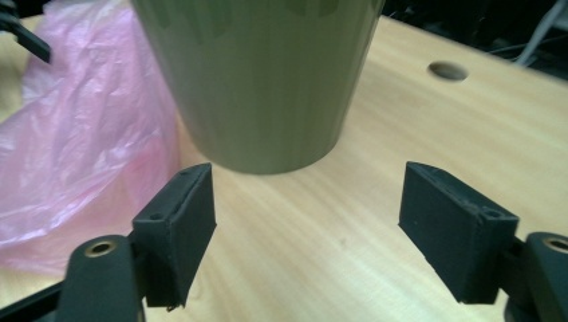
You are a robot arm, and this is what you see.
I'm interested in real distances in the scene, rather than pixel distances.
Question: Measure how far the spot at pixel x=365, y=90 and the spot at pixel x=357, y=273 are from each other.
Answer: 22.5cm

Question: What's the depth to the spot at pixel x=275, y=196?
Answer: 24.6cm

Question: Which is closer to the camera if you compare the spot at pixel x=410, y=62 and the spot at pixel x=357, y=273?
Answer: The spot at pixel x=357, y=273

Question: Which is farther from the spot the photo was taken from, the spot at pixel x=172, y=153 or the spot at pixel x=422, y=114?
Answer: The spot at pixel x=422, y=114

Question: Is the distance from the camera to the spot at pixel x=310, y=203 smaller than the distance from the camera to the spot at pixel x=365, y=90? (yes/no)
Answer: Yes

